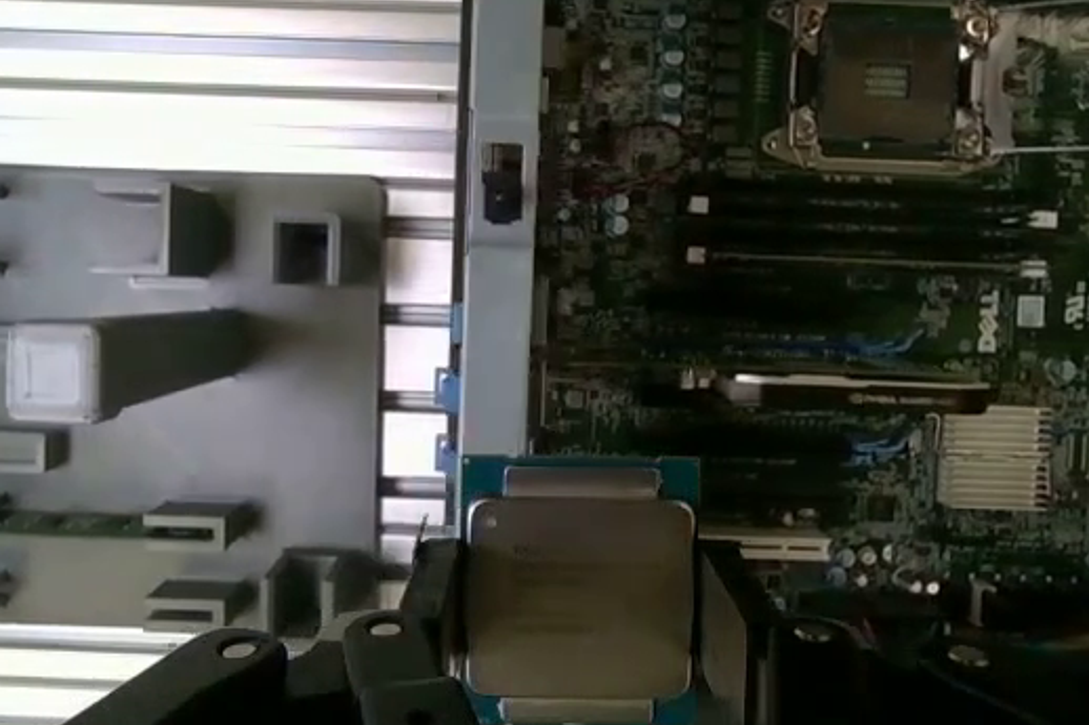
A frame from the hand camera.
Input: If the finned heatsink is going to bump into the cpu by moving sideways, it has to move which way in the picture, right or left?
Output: left
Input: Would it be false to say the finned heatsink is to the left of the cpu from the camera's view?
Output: yes
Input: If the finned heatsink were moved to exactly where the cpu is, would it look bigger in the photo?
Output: yes
